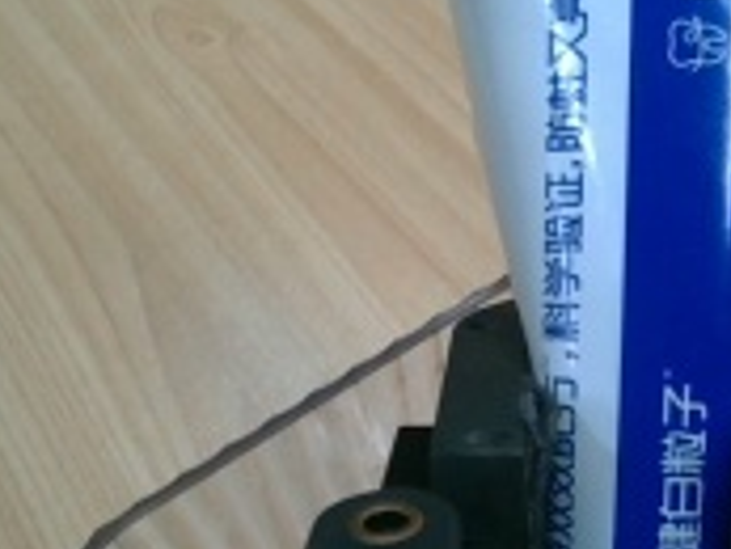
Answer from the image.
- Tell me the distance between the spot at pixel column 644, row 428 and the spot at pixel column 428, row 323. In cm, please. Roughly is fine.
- 18 centimetres
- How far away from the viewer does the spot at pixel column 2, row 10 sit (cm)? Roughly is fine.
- 35 centimetres
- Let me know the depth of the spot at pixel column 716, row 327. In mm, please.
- 74 millimetres
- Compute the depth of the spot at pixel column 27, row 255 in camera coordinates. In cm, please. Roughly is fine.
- 28 centimetres
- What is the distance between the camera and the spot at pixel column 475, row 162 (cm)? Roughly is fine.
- 29 centimetres
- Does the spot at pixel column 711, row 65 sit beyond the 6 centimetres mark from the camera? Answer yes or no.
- yes
